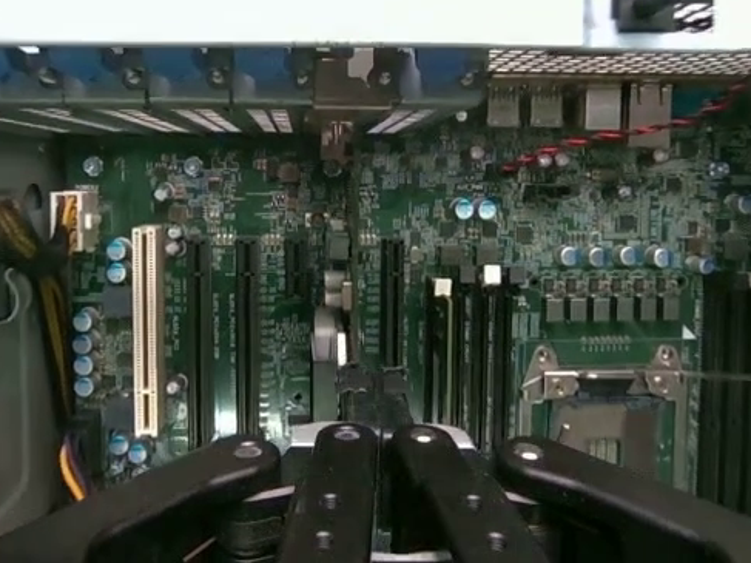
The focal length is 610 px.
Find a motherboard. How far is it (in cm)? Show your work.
Position in the image: (531, 289)
Edge pixels: (73, 295), (705, 302)
Apparent size = √((705 − 73)² + (302 − 295)²) = 632 px
Actual size ≈ 27.5 cm
Distance = focal length × actual size ÷ apparent size = 610 × 27.5 ÷ 632 = 26.5 cm
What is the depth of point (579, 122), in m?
0.241
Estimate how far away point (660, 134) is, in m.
0.234
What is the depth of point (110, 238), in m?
0.253
